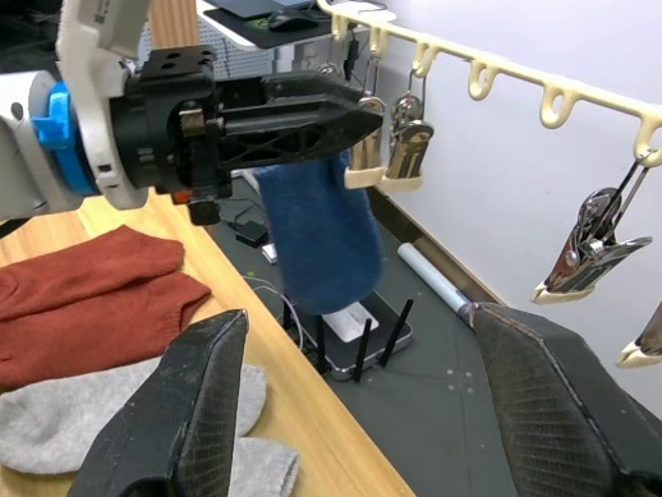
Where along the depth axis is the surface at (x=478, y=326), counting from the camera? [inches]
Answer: 4.2 in
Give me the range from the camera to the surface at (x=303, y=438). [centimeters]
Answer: 37.1 cm
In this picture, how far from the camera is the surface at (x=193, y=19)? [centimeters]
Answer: 53.1 cm
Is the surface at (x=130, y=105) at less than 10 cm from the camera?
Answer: no
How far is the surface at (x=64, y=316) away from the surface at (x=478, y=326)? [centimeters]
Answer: 42.1 cm
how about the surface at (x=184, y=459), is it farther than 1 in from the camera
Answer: yes
